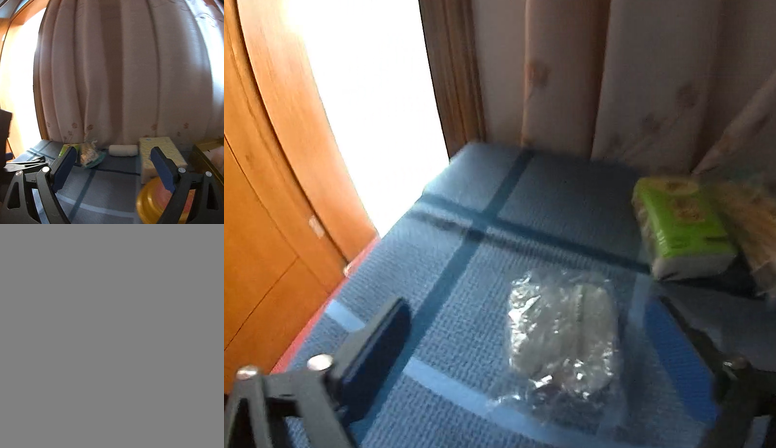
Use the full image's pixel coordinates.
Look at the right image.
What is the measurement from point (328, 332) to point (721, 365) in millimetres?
187

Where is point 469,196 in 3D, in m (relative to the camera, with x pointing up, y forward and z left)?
(0.020, 0.218, 0.022)

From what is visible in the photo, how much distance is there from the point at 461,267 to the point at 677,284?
0.129m

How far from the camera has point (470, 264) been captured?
0.576ft

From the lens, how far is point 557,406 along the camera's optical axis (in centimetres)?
11.4

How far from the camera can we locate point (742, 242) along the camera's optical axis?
13.6 centimetres

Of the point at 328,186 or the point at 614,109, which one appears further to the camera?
the point at 328,186

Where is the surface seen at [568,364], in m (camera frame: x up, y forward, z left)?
(-0.058, 0.111, -0.027)

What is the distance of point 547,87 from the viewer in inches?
7.63

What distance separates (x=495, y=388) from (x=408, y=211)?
142 millimetres

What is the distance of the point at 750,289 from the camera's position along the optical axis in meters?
0.132

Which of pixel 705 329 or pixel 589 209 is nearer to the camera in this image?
pixel 705 329

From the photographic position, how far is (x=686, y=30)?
12.4cm

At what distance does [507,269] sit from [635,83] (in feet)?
0.480

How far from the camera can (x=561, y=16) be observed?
14.8cm

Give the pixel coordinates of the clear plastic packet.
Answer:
[563, 344]

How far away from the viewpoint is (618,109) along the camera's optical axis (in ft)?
0.615
